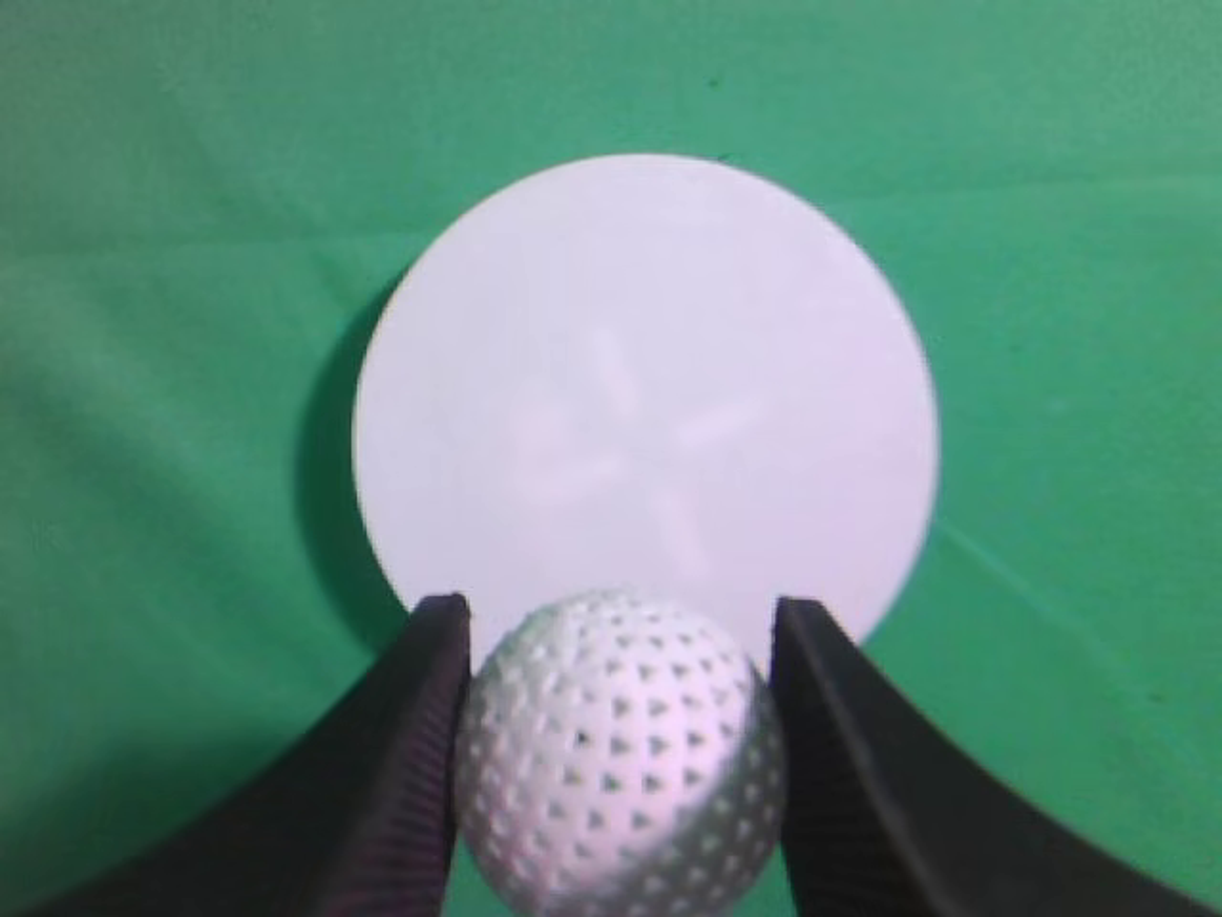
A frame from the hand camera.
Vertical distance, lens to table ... 20 cm
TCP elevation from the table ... 8 cm
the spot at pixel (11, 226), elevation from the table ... 0 cm
